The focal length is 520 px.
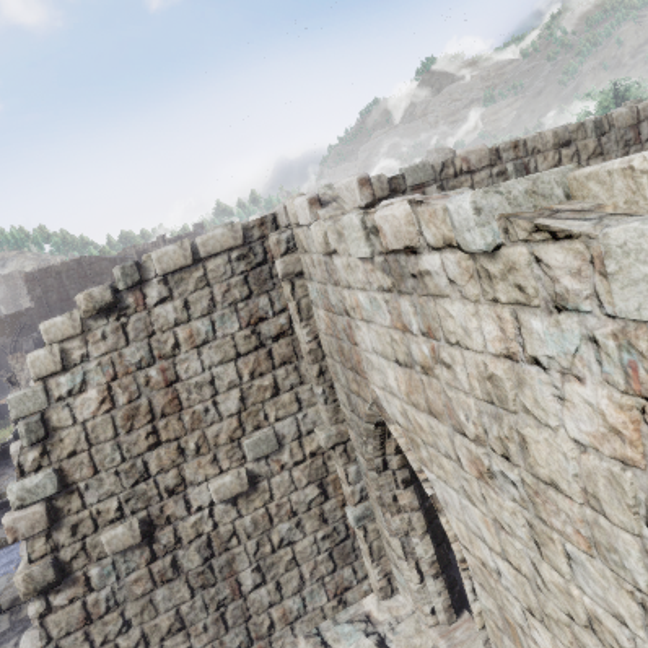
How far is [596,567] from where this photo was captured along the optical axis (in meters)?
3.63

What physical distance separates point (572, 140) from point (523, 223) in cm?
825

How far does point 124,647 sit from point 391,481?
16.1 ft

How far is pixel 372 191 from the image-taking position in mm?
6186

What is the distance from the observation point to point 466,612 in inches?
339

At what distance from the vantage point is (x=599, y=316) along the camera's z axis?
2776 millimetres

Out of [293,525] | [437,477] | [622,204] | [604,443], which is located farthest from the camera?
[293,525]

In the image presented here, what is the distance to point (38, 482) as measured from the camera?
7725mm

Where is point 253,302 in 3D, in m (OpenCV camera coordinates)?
(-1.15, -0.39, 8.31)

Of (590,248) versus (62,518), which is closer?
(590,248)

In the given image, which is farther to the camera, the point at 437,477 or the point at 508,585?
the point at 437,477

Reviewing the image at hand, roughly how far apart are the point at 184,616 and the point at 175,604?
0.84ft

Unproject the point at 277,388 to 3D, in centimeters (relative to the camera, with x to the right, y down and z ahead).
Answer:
(-78, 101, 866)

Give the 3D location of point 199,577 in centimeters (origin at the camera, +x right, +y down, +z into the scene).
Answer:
(-202, 400, 873)

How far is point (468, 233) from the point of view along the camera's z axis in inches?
135

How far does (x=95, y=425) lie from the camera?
790 cm

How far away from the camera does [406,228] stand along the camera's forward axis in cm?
418

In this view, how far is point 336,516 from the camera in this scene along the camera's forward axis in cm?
935

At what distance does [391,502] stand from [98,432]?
14.7 ft

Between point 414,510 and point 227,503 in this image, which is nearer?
point 414,510

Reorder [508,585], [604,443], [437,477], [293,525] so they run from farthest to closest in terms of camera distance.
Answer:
[293,525] > [437,477] > [508,585] > [604,443]

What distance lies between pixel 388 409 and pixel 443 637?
13.7 feet

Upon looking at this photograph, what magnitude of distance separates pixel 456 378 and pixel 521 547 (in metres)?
1.48
